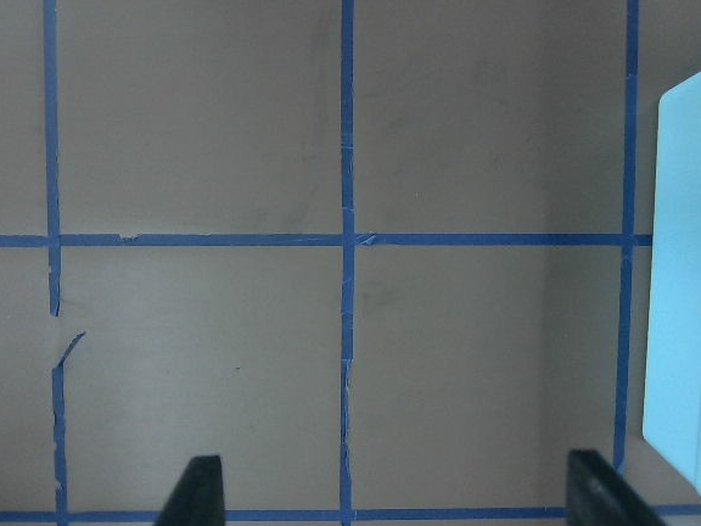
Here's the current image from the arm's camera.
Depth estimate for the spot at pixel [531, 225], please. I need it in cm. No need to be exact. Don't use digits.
Forty-seven centimetres
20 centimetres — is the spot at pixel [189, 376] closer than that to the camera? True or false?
False
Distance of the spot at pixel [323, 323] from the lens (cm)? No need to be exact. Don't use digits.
Forty-eight centimetres
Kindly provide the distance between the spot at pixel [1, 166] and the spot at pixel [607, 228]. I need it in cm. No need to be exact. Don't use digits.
Fifty-one centimetres
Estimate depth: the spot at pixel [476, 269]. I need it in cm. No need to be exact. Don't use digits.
Forty-eight centimetres
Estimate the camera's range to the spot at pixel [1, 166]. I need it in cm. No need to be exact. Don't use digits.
Forty-seven centimetres
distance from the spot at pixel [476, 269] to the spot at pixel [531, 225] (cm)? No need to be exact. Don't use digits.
Six centimetres
